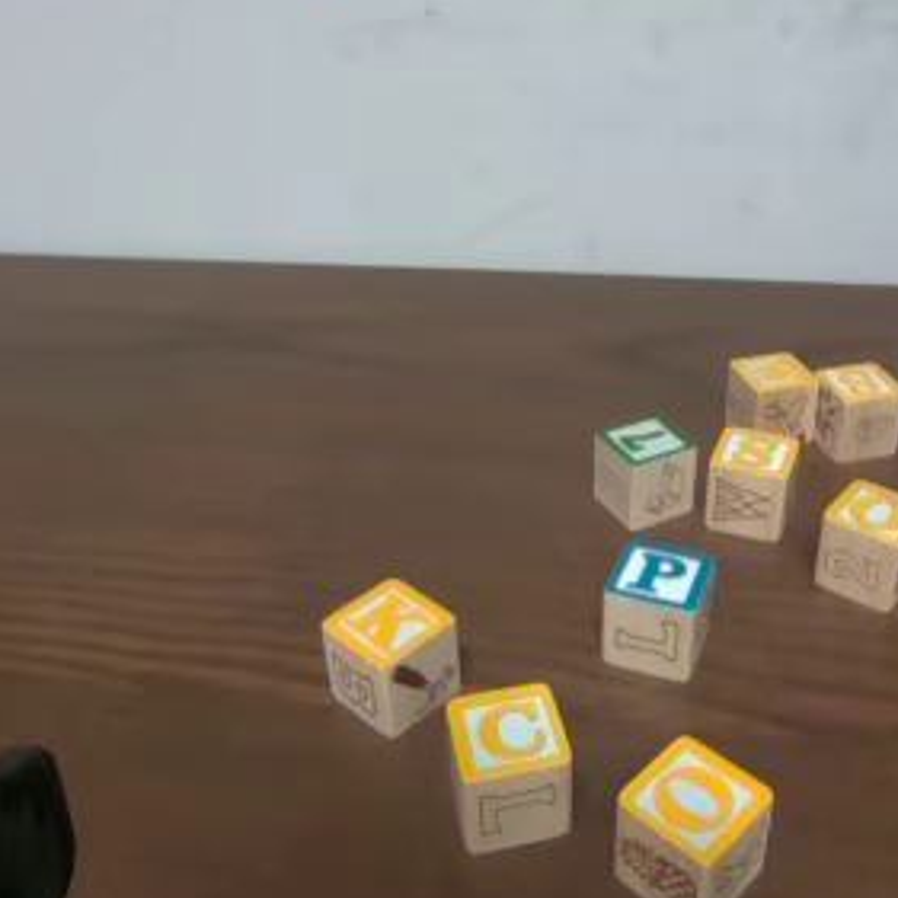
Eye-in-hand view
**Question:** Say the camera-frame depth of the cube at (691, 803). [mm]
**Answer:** 259 mm.

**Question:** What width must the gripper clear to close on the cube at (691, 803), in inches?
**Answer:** 1.6 in.

